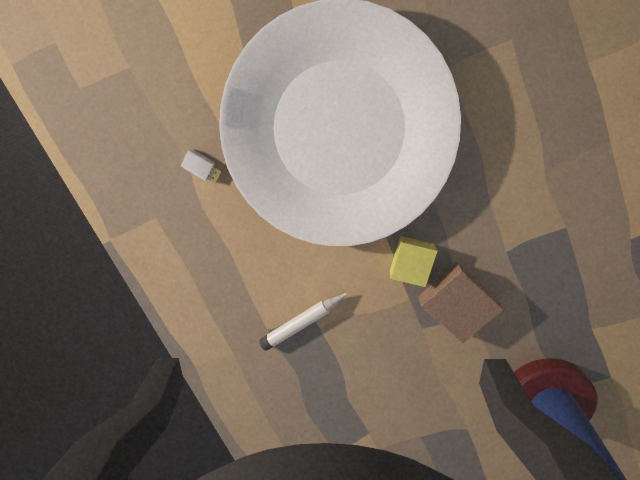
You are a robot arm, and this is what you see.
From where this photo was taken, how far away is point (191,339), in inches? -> 20.0 in
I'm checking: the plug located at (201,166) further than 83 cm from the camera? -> nope
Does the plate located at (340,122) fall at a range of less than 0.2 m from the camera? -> nope
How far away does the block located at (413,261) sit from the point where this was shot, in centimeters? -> 43.2 cm
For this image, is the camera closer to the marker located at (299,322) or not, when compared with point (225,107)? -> nope
